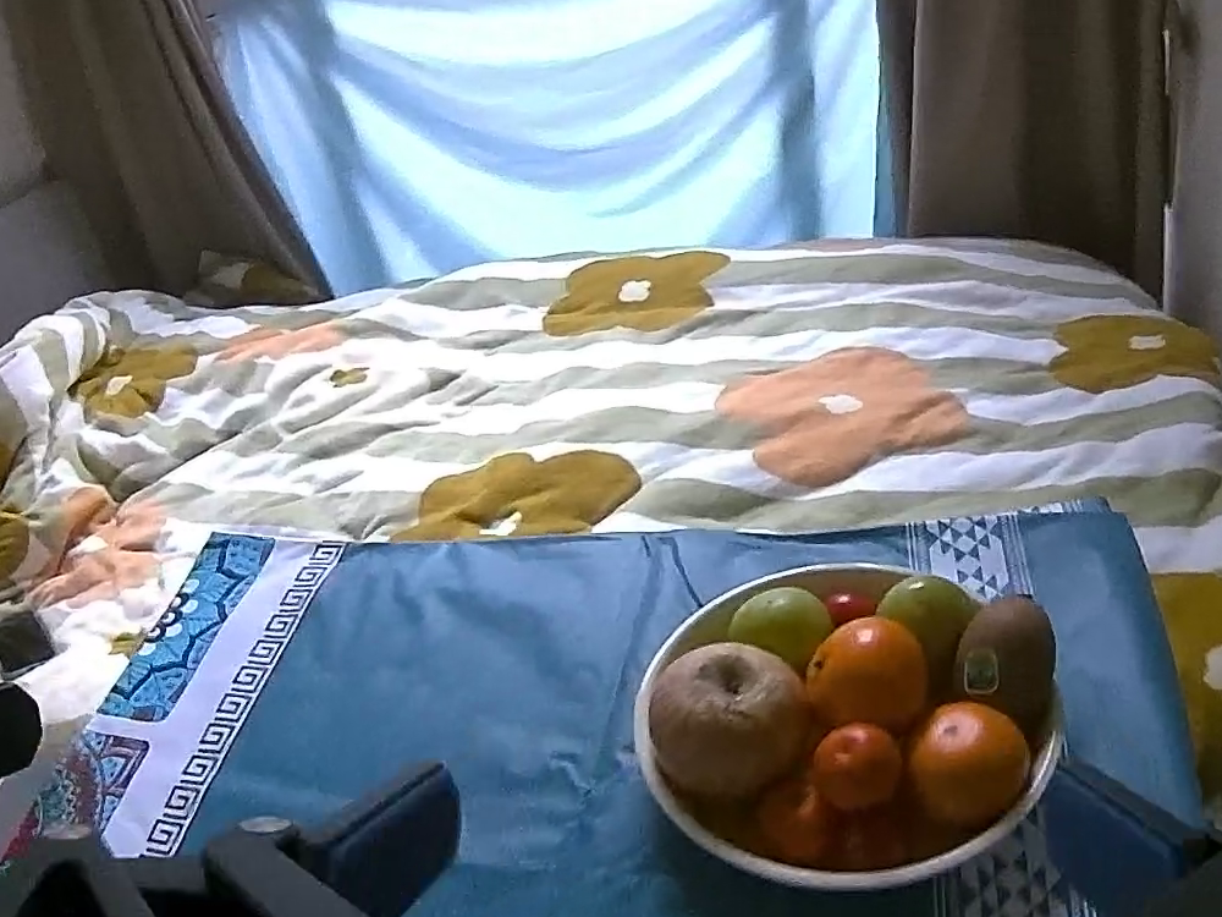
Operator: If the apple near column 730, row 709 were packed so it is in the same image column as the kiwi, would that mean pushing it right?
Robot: yes
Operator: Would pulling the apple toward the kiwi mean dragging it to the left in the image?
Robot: no
